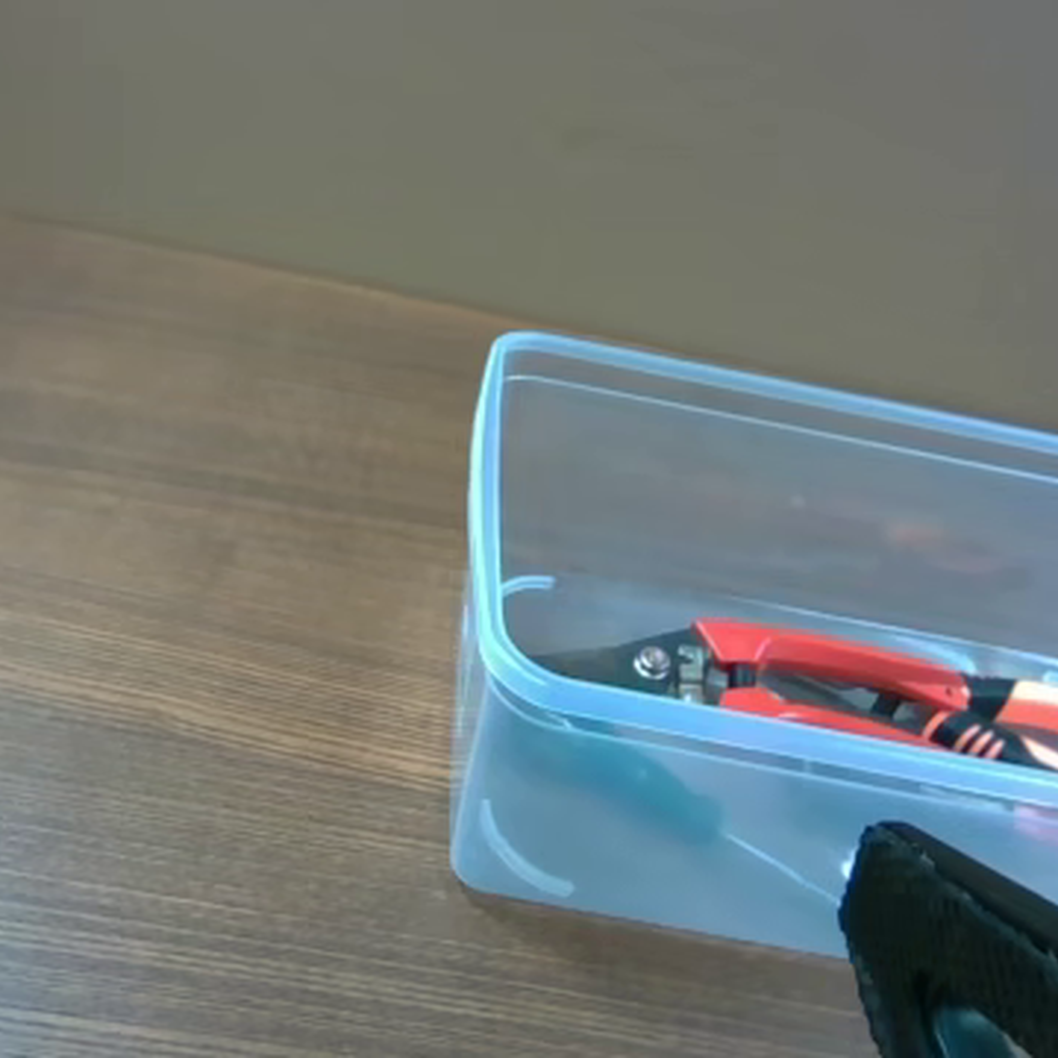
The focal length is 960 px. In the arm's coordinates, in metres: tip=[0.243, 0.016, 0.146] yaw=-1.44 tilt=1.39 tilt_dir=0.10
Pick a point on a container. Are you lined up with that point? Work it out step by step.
Container: at (692, 489)
Where the gripper would land if lowered straight down: below the image
Gap right in the image ≈ 0.134 m
Gap up in the image ≈ 0.258 m
Image right, in the arm's axes = (cos(yaw), sin(yaw)) = (cos(-1.44), sin(-1.44)) = (0.130, -0.991)
Image up, in the arm's axes = (-sin(yaw), cos(yaw)) = (0.991, 0.130)
Move = gap right × image right + gap up × image up = 0.134 × (0.130, -0.991) + 0.258 × (0.991, 0.130) = (0.273, -0.099) m
New position = tip + move = (0.243, 0.016) + (0.273, -0.099) = (0.516, -0.083) m
Length of the move = √(0.273² + (-0.099)²) = 0.290 m
Lined up (within 0.02 m)? 0.290 ≥ 0.02, so no
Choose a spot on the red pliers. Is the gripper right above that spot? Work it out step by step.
Red pliers: at (953, 709)
Where the gripper would land if lowered straight down: below the image
Gap right in the image ≈ 0.230 m
Gap up in the image ≈ 0.186 m
Image right, in the arm's axes = (cos(yaw), sin(yaw)) = (cos(-1.44), sin(-1.44)) = (0.130, -0.991)
Image up, in the arm's axes = (-sin(yaw), cos(yaw)) = (0.991, 0.130)
Move = gap right × image right + gap up × image up = 0.230 × (0.130, -0.991) + 0.186 × (0.991, 0.130) = (0.214, -0.204) m
New position = tip + move = (0.243, 0.016) + (0.214, -0.204) = (0.457, -0.188) m
Length of the move = √(0.214² + (-0.204)²) = 0.296 m
Lined up (within 0.02 m)? 0.296 ≥ 0.02, so no
